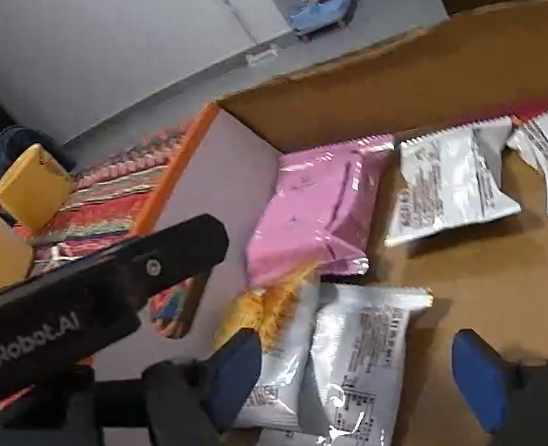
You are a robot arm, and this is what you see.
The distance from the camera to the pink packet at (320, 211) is 242 millimeters.
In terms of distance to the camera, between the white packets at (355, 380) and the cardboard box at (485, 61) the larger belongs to the cardboard box.
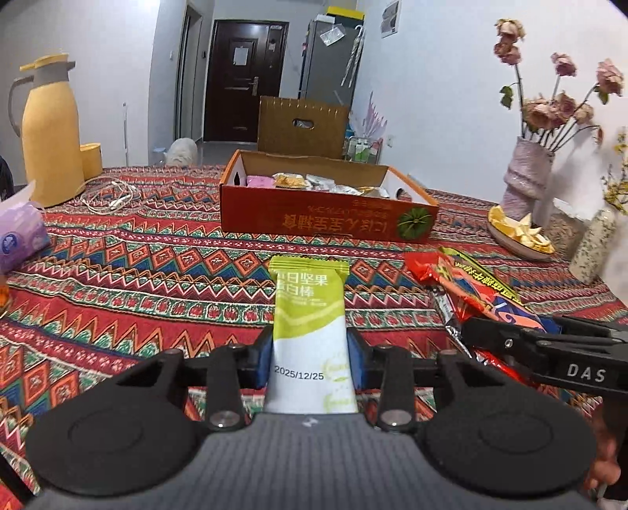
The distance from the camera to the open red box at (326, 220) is 410 millimeters.
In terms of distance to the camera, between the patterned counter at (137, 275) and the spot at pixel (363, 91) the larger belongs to the spot at pixel (363, 91).
